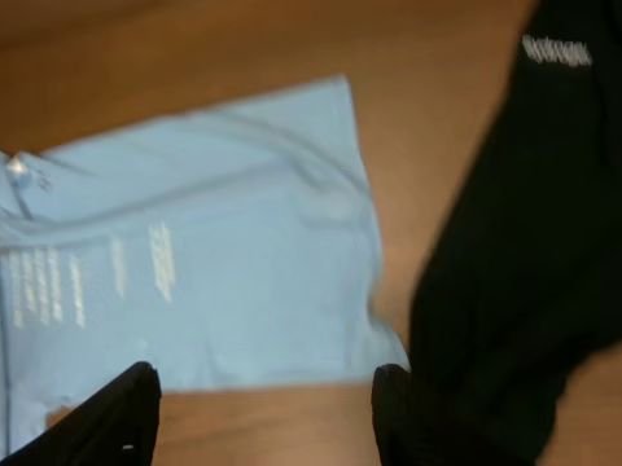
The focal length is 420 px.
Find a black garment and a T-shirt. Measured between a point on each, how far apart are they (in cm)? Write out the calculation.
Black garment: at (551, 277), depth ≈ 40.5 cm
T-shirt: at (166, 245), depth ≈ 51.8 cm
Offset in the image plane ≈ 40.0 cm
Depth offset = 51.8 - 40.5 = 11.3 cm
Distance = √(offset in the image plane² + depth offset²) = √(40.0² + 11.3²) = 41.6 cm
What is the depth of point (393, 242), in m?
0.457
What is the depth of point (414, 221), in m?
0.455
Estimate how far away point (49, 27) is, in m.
0.603
